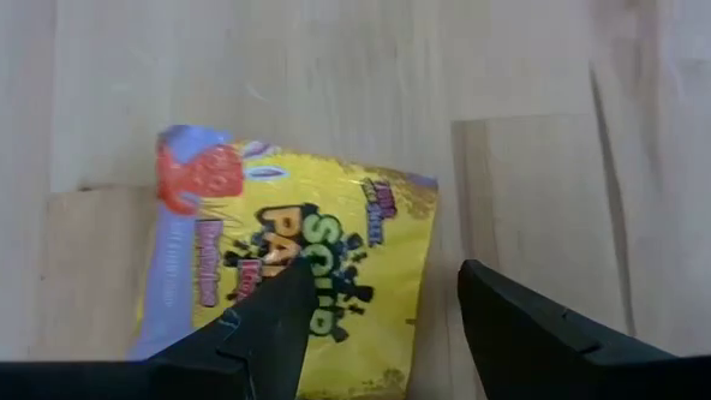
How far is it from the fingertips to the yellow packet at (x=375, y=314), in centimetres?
Roughly 1.1 centimetres
